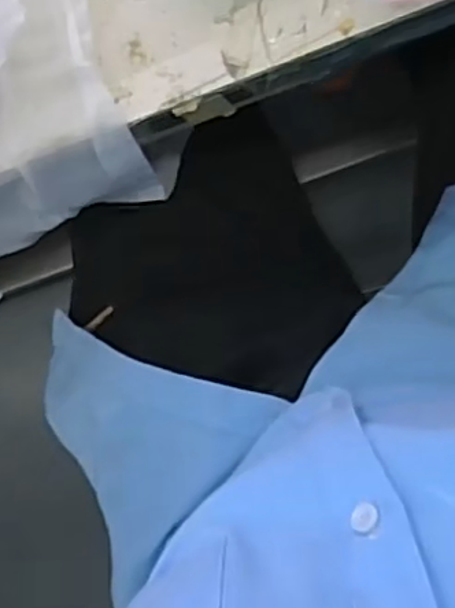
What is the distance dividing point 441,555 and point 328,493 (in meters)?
0.049

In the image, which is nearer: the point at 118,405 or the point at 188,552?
the point at 188,552

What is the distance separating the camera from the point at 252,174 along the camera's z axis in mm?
523

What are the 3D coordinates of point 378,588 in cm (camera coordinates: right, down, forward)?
(4.8, 8.9, 25.2)

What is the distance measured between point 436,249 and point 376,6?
17.7cm

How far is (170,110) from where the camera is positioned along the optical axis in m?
0.365

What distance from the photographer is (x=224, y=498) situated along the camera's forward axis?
0.316m

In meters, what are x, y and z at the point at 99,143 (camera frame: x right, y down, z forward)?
(-0.063, -0.079, 0.370)

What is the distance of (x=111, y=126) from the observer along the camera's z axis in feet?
1.198

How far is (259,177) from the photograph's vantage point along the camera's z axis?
1.722 ft

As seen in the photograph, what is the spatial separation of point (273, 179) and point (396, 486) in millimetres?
290

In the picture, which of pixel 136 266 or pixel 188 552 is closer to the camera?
pixel 188 552

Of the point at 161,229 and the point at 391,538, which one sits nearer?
the point at 391,538

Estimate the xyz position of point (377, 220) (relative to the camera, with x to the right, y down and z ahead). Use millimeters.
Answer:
(165, -93, 842)

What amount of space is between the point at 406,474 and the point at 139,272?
0.880ft

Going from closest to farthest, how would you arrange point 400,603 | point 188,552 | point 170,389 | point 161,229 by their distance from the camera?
point 400,603
point 188,552
point 170,389
point 161,229

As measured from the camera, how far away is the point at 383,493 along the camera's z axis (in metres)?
0.282

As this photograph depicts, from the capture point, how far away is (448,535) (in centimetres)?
26.4

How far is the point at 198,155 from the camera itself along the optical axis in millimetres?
514

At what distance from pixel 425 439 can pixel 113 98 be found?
209 millimetres

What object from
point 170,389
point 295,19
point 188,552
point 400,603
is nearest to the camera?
point 400,603

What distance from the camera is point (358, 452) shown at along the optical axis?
0.986ft

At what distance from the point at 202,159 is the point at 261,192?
0.046 m
